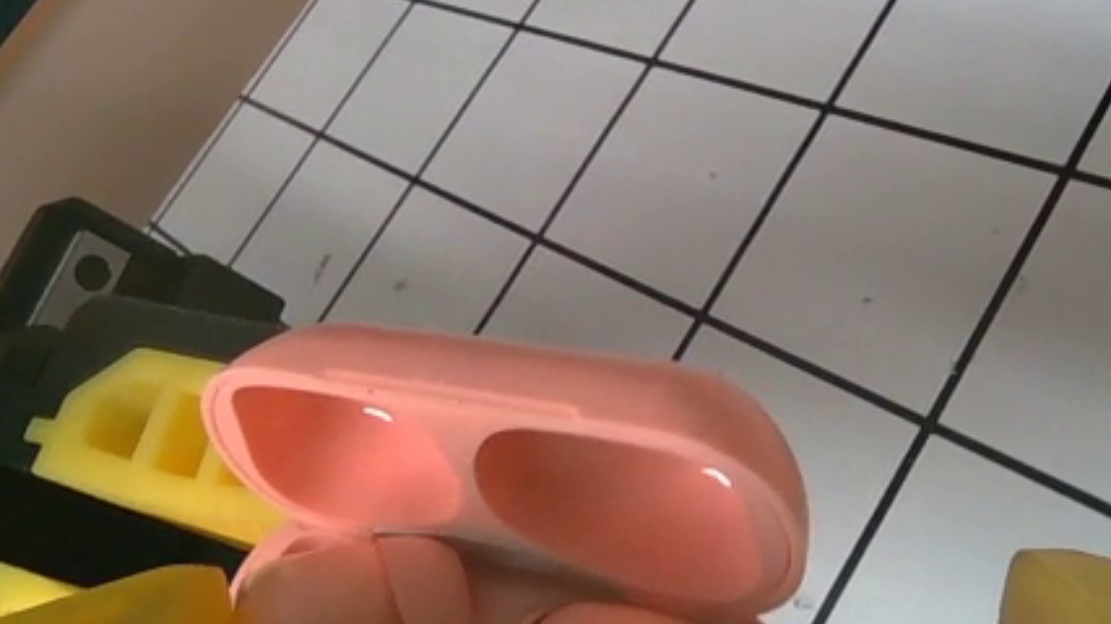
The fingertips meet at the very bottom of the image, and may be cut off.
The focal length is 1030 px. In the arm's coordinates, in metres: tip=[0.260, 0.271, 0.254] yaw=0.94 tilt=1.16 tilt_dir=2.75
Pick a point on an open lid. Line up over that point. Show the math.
Open lid: at (519, 471)
Spot straight below the gripper: (615, 613)
Gap right in the image ~ -0.003 m
Gap up in the image ~ 0.009 m
Image right, in the arm's axes = (cos(yaw), sin(yaw)) = (cos(0.94), sin(0.94)) = (0.590, 0.808)
Image up, in the arm's axes = (-sin(yaw), cos(yaw)) = (-0.808, 0.590)
Move = gap right * image right + gap up * image up = -0.003 * (0.590, 0.808) + 0.009 * (-0.808, 0.590) = (-0.009, 0.003) m
Goal = tip + move = (0.260, 0.271) + (-0.009, 0.003) = (0.251, 0.274) m
Length of the move = sqrt((-0.009)**2 + 0.003**2) = 0.009 m
Lined up to begin with (within 0.02 m)? 0.009 < 0.02, so yes
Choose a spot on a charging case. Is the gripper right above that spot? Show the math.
Charging case: at (641, 497)
Spot straight below the gripper: (615, 613)
Gap right in the image ~ 0.007 m
Gap up in the image ~ 0.006 m
Image right, in the arm's axes = (cos(yaw), sin(yaw)) = (cos(0.94), sin(0.94)) = (0.590, 0.808)
Image up, in the arm's axes = (-sin(yaw), cos(yaw)) = (-0.808, 0.590)
Move = gap right * image right + gap up * image up = 0.007 * (0.590, 0.808) + 0.006 * (-0.808, 0.590) = (-0.001, 0.009) m
Goal = tip + move = (0.260, 0.271) + (-0.001, 0.009) = (0.259, 0.280) m
Length of the move = sqrt((-0.001)**2 + 0.009**2) = 0.009 m
Lined up (within 0.02 m)? 0.009 < 0.02, so yes
